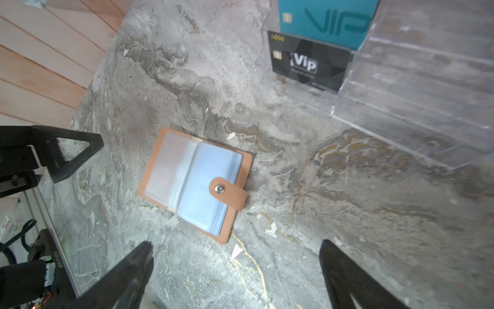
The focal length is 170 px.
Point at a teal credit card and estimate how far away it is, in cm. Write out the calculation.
Pixel: (335, 22)
Edge pixels: (280, 24), (370, 24)
Apparent size = 370 - 280 = 90 px
Actual size ≈ 8.2 cm
Distance from the camera = focal length · actual size / apparent size = 170 · 8.2 / 90 = 15.5 cm
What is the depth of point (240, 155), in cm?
21.4
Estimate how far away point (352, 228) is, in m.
0.16
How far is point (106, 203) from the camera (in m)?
0.31
